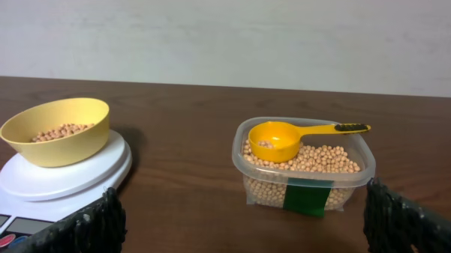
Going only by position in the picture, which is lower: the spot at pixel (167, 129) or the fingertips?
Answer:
the fingertips
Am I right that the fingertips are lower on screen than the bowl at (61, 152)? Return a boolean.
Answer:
true
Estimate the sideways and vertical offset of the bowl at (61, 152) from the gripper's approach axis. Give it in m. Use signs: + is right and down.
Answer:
-0.204, 0.072
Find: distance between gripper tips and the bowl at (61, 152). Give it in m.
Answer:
0.273
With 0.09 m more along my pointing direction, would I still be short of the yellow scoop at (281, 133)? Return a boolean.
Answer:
true
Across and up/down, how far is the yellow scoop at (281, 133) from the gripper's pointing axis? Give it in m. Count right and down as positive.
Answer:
0.056, 0.074
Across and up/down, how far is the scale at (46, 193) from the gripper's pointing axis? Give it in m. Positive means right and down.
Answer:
-0.211, 0.107
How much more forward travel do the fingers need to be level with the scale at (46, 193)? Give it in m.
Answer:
0.136
